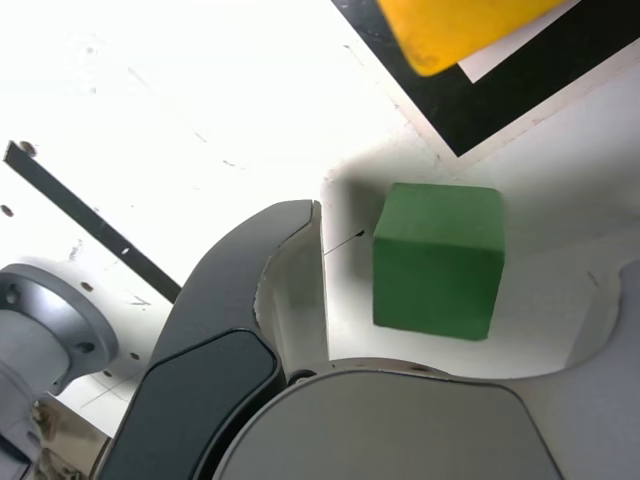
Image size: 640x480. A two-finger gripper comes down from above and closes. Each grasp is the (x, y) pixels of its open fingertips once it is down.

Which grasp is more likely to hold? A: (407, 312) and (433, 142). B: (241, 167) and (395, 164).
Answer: A

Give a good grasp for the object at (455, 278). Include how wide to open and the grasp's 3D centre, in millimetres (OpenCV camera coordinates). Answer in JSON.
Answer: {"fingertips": [[357, 234], [525, 252]], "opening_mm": 61, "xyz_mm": [45, 1, 147]}

